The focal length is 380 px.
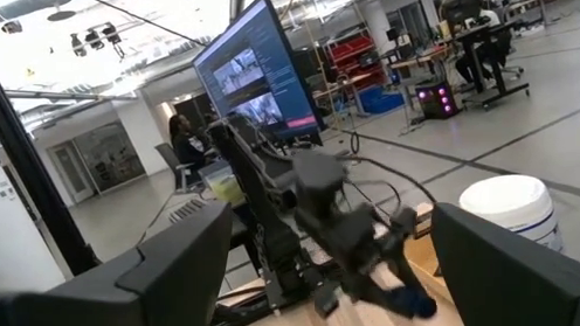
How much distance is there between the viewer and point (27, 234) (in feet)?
13.617

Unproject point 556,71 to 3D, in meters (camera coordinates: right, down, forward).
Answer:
(3.466, -1.189, 4.833)

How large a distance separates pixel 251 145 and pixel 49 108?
17.482 feet

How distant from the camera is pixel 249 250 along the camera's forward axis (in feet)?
4.322

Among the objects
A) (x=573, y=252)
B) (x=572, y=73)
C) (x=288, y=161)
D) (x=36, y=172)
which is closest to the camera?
(x=288, y=161)

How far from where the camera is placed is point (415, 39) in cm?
539.2

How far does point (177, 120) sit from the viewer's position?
471.4 centimetres

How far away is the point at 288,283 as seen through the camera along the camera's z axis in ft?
2.741

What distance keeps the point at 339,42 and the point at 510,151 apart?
3.016 metres

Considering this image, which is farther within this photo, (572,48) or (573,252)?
(572,48)

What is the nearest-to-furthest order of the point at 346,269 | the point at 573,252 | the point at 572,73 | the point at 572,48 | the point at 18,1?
the point at 346,269, the point at 573,252, the point at 18,1, the point at 572,73, the point at 572,48

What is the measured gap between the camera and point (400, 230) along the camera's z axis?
1.640 feet

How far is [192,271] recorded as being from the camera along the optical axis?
0.259 feet

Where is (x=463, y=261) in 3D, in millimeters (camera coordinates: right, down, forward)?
(41, 23, 89)

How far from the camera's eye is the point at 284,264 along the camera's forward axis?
0.840 metres

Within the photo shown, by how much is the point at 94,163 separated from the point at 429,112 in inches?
182.50

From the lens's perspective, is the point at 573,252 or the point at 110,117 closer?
the point at 573,252

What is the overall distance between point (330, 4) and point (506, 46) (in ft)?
7.614

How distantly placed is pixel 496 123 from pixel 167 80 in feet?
13.410

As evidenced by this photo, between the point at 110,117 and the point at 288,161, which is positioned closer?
the point at 288,161

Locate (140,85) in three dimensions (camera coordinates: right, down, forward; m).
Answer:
(-1.988, -1.031, 5.071)

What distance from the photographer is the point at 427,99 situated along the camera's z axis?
5.129 m

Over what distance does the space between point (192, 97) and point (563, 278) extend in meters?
5.399
